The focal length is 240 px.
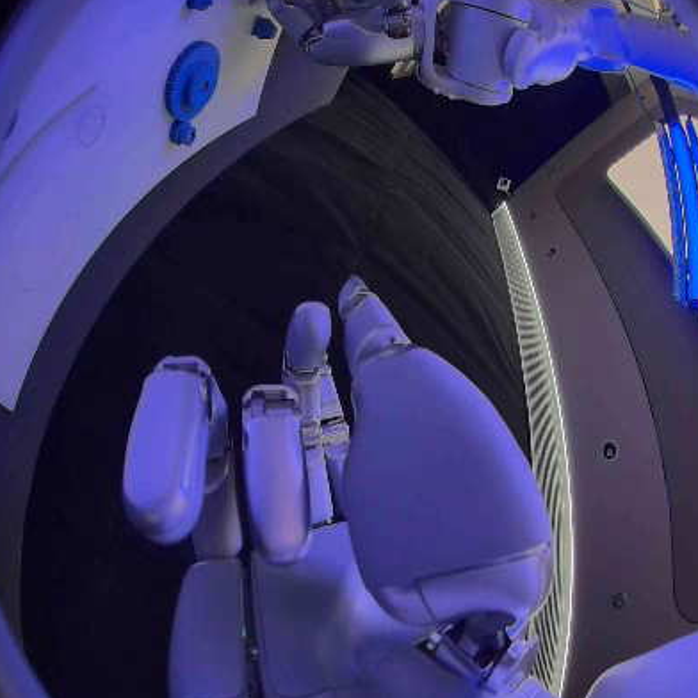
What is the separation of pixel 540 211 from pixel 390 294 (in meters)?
2.096

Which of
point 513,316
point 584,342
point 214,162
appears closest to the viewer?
point 214,162

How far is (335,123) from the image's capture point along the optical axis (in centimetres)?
129.1

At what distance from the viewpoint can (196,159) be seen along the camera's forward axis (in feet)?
0.763

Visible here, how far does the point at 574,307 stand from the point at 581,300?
0.071 m

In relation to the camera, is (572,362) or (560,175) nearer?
(572,362)

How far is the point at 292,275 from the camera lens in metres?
0.804

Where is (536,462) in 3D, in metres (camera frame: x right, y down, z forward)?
(1.087, 0.508, 1.059)

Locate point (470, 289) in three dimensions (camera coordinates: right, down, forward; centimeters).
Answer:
(76.7, -31.9, 139.9)

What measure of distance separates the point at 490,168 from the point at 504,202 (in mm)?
377

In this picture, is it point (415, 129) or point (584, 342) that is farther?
point (415, 129)

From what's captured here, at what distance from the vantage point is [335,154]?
116.7cm

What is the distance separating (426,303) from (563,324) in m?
1.138

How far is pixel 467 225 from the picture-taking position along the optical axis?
1.754m

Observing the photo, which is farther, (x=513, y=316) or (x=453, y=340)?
(x=513, y=316)

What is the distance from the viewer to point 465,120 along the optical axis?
1.989m

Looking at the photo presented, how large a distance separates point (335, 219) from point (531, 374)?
144.1 centimetres

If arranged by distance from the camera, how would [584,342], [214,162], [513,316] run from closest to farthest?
[214,162]
[584,342]
[513,316]

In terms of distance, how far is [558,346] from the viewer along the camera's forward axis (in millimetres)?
1263

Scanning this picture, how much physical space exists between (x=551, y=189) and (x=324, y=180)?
7.690 feet

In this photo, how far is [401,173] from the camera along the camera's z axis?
145.8 centimetres

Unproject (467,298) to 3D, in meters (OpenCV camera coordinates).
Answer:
(0.707, -0.258, 1.336)

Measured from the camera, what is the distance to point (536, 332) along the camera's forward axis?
1422 mm
